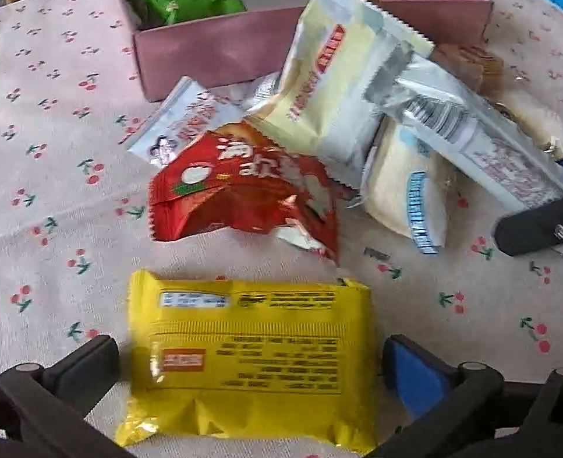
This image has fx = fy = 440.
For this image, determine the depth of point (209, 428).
4.7 in.
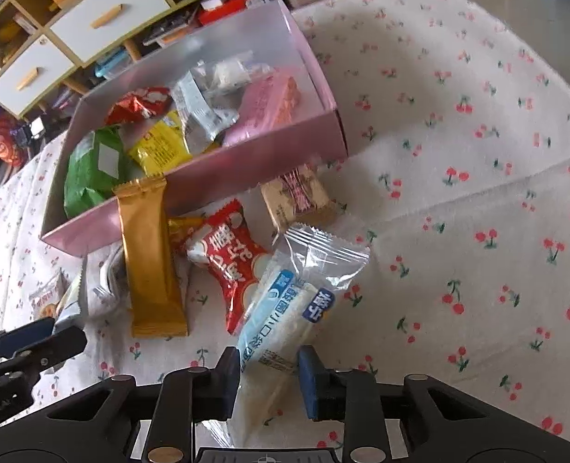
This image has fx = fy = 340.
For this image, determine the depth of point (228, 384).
3.8 in.
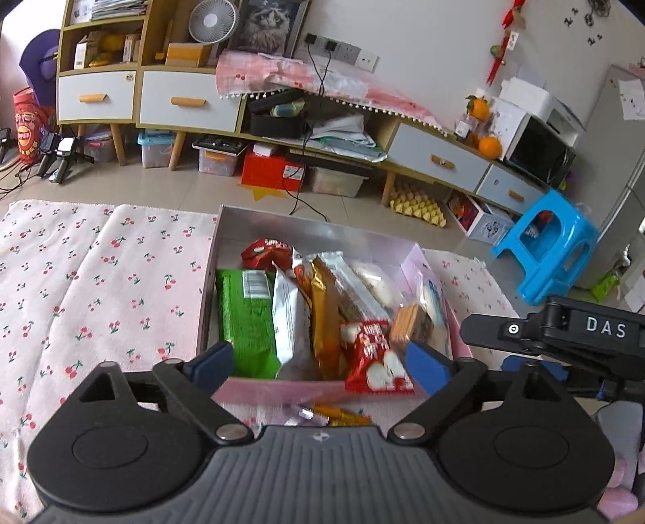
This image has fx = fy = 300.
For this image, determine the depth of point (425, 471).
1.8 in.
